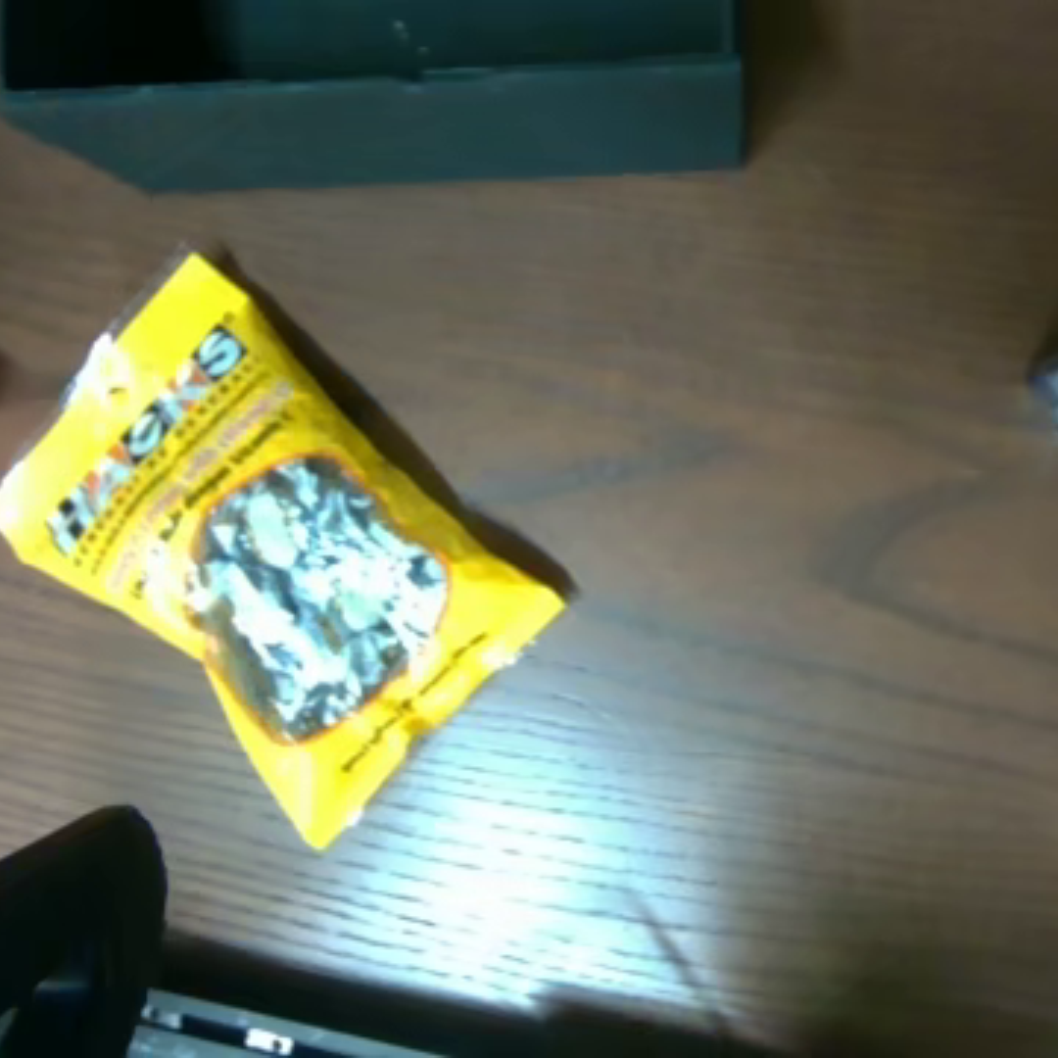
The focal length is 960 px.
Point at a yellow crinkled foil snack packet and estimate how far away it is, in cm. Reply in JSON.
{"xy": [201, 498], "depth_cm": 29.2}
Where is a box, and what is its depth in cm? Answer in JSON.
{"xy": [207, 92], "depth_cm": 23.8}
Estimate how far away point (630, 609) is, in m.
0.310
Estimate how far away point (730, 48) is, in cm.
23.8
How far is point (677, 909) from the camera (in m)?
0.311
